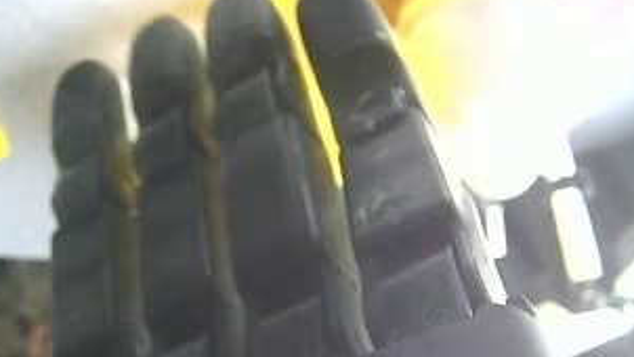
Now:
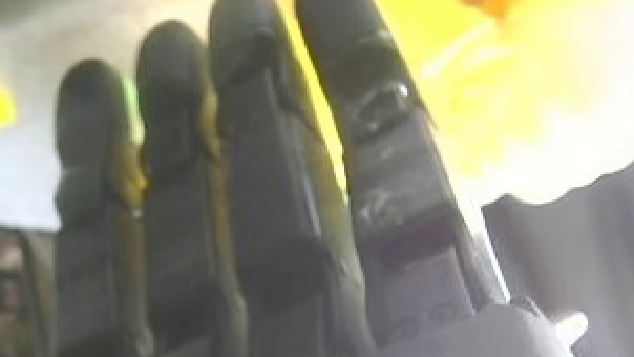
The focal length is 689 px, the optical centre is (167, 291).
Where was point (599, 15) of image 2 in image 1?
[473, 8]
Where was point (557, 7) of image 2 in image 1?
[439, 5]
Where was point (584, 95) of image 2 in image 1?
[473, 75]
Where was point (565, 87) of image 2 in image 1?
[457, 70]
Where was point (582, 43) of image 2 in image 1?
[464, 32]
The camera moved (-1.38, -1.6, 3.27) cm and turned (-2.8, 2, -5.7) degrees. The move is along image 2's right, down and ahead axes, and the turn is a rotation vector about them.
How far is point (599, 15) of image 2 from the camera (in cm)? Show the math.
In image 1: (473, 8)
Lens distortion: small
With the camera's turn undone = (473, 8) rotated by (2.8, -2, 5.7) degrees = (479, 4)
Shift in x = 479 - 599 = -120 px
Pixels from centre = 479 - 167 = 312 px
Depth = (focal length * move right - pixels from centre * move ahead) / shift = (689 * (-1.38) - 312 * 3.27) / (-120) = (-950.82 - 1020.24) / (-120) = -1971.06 / (-120) = 16.4 cm
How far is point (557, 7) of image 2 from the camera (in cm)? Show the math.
In image 1: (439, 5)
Lens distortion: small
With the camera's turn undone = (439, 5) rotated by (2.8, -2, 5.7) degrees = (446, -3)
Shift in x = 446 - 557 = -111 px
Pixels from centre = 446 - 167 = 279 px
Depth = (focal length * move right - pixels from centre * move ahead) / shift = (689 * (-1.38) - 279 * 3.27) / (-111) = (-950.82 - 912.33) / (-111) = -1863.15 / (-111) = 16.8 cm
